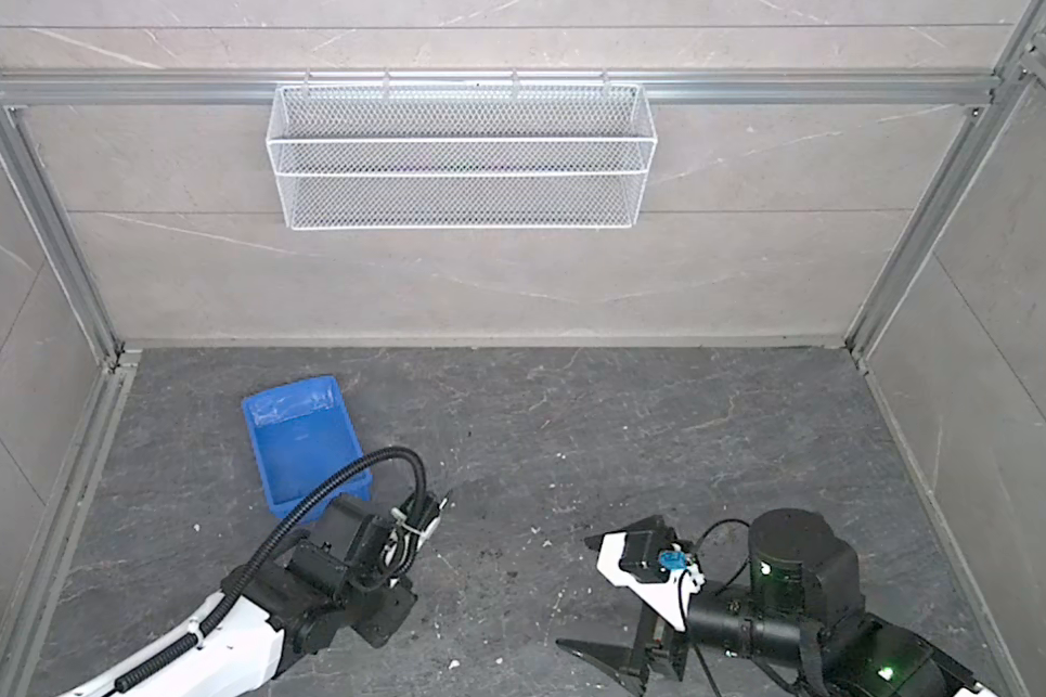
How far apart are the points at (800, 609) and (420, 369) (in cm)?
73.7
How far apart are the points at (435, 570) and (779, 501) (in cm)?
47.3
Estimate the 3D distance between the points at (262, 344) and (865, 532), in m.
0.906
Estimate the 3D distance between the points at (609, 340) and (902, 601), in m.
0.538
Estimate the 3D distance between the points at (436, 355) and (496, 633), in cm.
46.8
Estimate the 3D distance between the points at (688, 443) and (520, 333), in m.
0.319
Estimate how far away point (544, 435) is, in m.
1.126
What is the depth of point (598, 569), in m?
0.601
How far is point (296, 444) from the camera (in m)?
1.103
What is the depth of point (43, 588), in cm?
99.5
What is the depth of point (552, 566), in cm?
99.1
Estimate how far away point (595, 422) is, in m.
1.144
